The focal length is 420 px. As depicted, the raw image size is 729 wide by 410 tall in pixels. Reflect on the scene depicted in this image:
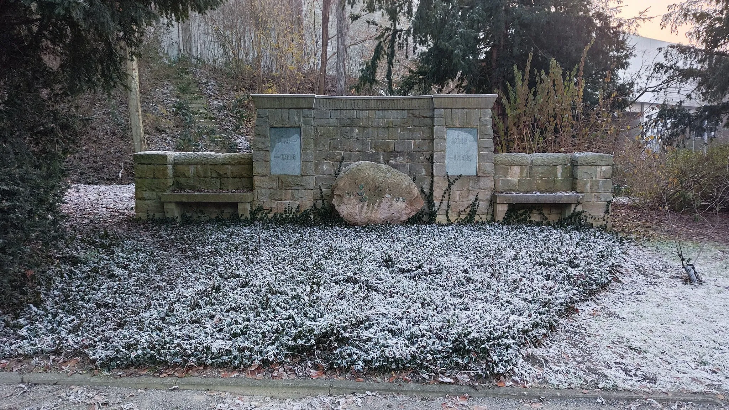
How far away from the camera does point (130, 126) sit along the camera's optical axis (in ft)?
39.4

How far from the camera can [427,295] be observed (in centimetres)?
377

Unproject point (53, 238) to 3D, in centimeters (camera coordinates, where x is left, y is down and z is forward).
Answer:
(288, 31, 390)

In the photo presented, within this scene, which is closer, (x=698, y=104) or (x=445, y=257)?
(x=445, y=257)

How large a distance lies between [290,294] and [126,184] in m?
8.55

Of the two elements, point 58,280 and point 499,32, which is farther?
point 499,32

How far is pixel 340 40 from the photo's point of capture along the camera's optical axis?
1230 centimetres

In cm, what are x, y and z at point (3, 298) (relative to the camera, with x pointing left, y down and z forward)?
(295, 77, 343)

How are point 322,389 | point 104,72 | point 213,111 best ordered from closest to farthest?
point 322,389 → point 104,72 → point 213,111

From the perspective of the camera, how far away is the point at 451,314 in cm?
343

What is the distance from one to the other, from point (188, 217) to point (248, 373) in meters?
4.11

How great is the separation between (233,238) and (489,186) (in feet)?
12.7

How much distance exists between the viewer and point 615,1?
394 inches

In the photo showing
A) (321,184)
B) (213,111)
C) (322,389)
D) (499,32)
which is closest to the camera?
(322,389)

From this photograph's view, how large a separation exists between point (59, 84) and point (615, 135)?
9273 mm

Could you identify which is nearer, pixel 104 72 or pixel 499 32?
pixel 104 72

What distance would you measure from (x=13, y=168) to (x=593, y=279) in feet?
18.3

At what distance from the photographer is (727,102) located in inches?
373

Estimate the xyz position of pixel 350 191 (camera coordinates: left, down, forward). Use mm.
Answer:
(207, -192, 6043)

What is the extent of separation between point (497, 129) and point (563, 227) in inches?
157

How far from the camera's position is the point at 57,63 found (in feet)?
31.2

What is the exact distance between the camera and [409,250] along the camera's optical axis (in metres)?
5.03

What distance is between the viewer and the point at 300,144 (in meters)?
6.43
